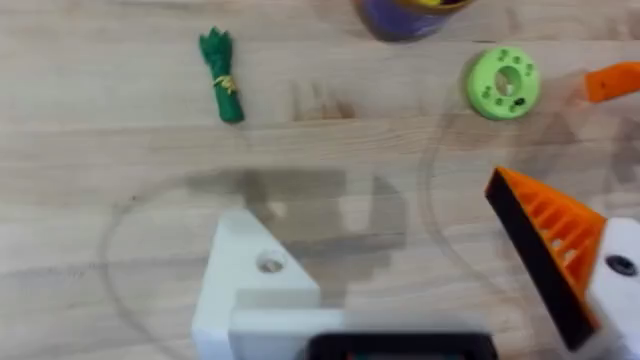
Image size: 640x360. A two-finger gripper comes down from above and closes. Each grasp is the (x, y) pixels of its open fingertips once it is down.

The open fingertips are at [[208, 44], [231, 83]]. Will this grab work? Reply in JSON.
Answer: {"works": false, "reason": "too_narrow"}

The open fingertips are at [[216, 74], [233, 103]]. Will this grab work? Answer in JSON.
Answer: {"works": false, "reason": "too_narrow"}

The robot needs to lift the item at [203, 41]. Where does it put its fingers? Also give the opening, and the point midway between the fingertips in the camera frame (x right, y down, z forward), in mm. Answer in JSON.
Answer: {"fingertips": [[203, 80], [241, 76]], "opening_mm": 44, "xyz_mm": [-110, -122, 424]}

